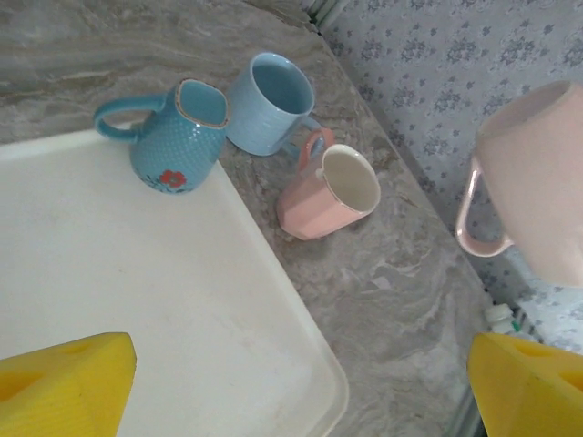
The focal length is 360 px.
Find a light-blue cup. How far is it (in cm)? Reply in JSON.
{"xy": [268, 131], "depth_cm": 42.9}
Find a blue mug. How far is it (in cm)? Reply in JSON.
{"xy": [177, 145], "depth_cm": 31.8}
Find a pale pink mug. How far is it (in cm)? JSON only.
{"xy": [351, 190], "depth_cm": 42.1}
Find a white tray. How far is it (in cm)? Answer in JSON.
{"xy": [104, 254], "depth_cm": 32.0}
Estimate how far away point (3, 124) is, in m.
0.316
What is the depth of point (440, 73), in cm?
65.0
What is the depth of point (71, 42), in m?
0.384
